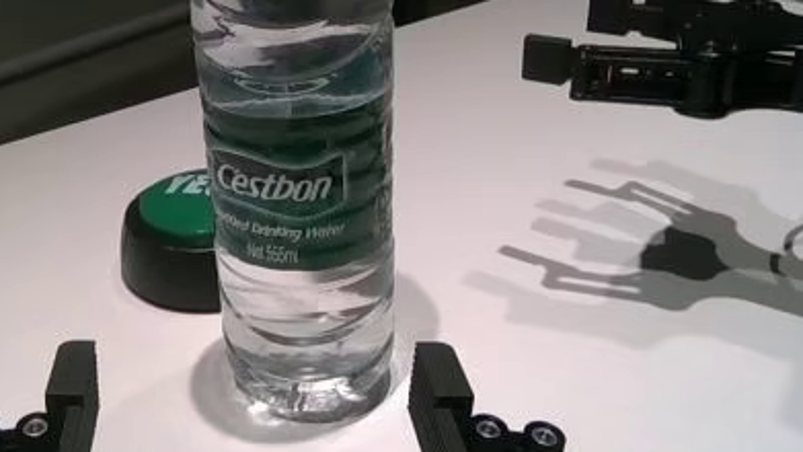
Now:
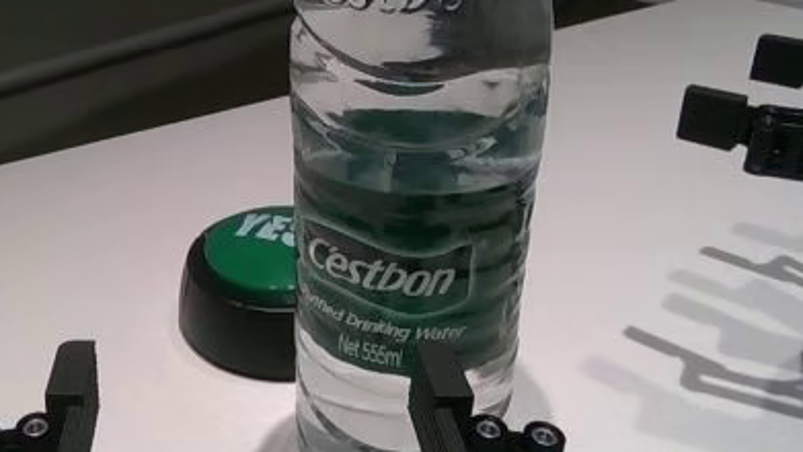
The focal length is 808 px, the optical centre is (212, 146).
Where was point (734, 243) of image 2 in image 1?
[592, 175]
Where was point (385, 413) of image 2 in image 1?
[290, 307]
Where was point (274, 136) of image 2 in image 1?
[194, 116]
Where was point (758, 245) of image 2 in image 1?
[611, 175]
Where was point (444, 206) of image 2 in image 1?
[317, 126]
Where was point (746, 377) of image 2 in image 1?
[594, 274]
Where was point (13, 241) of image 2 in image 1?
out of view
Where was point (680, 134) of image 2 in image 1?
[524, 75]
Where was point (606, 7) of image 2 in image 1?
out of view
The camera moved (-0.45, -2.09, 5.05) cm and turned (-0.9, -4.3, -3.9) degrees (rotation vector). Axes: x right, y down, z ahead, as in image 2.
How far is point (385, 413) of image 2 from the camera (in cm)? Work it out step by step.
Match in image 1: (290, 307)
Lens distortion: small
With the camera's turn undone = (290, 307) rotated by (0.9, 4.3, 3.9) degrees = (341, 302)
Shift in y = 302 - 413 = -111 px
Pixels from centre = 302 - 146 = 156 px
Depth = (focal length × move down - pixels from centre × move ahead) / shift = (808 × (-2.09) - 156 × 5.05) / (-111) = (-1688.72 - 787.8) / (-111) = -2476.52 / (-111) = 22.3 cm
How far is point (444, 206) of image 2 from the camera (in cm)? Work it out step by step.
Match in image 1: (317, 126)
Lens distortion: small
With the camera's turn undone = (317, 126) rotated by (0.9, 4.3, 3.9) degrees = (381, 122)
Shift in y = 122 - 206 = -84 px
Pixels from centre = 122 - 146 = -24 px
Depth = (focal length × move down - pixels from centre × move ahead) / shift = (808 × (-2.09) - (-24) × 5.05) / (-84) = (-1688.72 - (-121.2)) / (-84) = -1567.52 / (-84) = 18.7 cm
